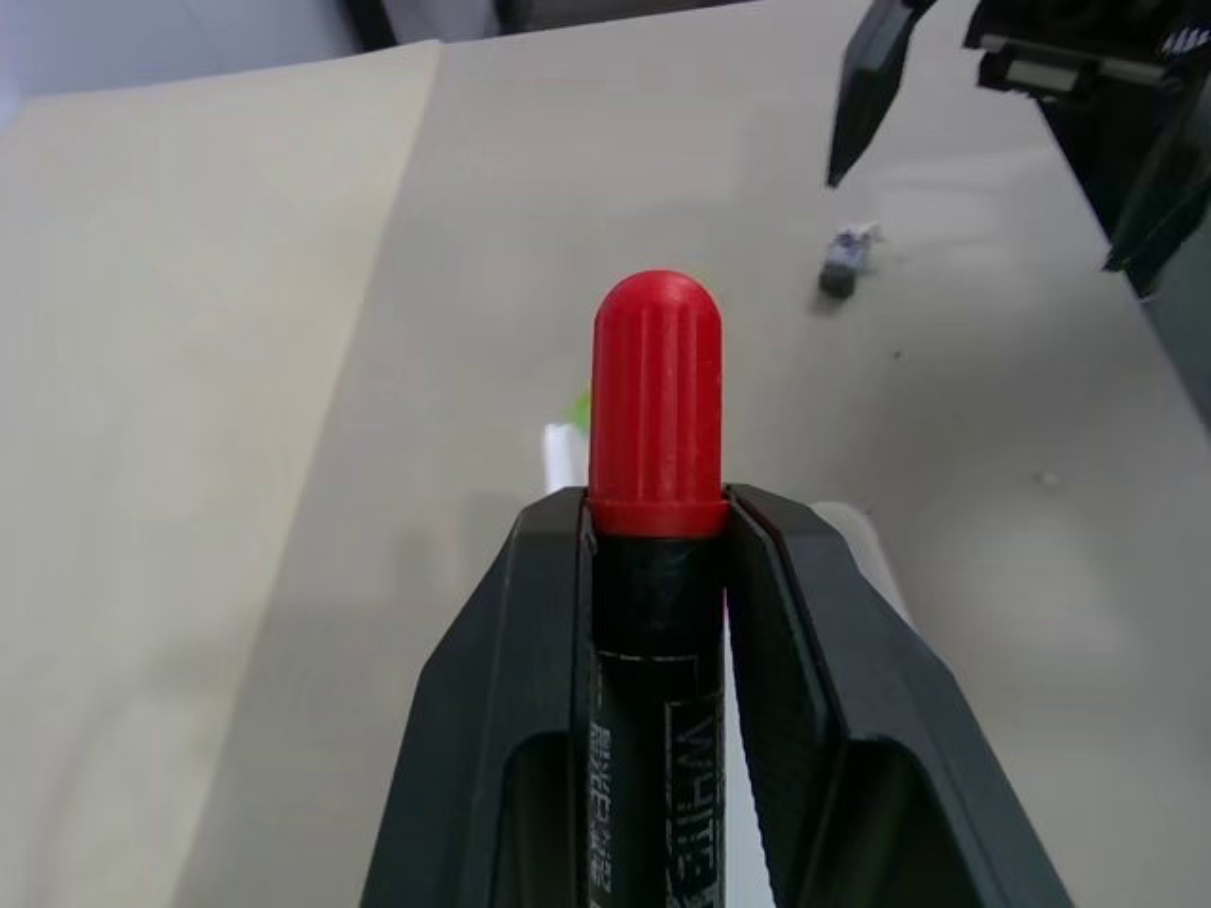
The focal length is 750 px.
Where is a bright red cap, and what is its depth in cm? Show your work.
Position in the image: (657, 405)
Endpoints: (657, 271), (657, 536)
Apparent size = 536 − 271 = 265 px
Real size ≈ 3.4 cm
Distance = focal length × real size ÷ apparent size = 750 × 3.4 ÷ 265 = 9.6 cm
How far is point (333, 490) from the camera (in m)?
0.39
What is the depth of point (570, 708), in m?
0.06
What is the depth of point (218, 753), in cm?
31.1
